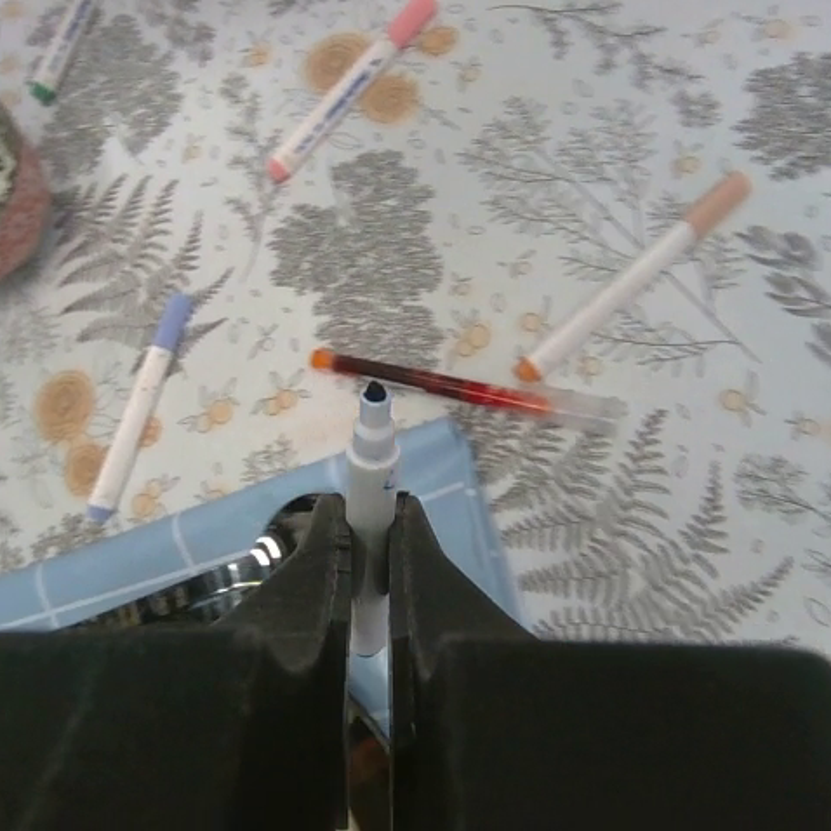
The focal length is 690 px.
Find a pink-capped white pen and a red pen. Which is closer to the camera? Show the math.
Pink-capped white pen: pixel (378, 51), depth ≈ 35.0 cm
Red pen: pixel (586, 412), depth ≈ 27.6 cm
Depths: 27.6 < 35.0
Closer to the camera: red pen
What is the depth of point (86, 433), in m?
0.36
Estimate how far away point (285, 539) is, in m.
0.29
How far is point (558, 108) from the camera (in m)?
0.32
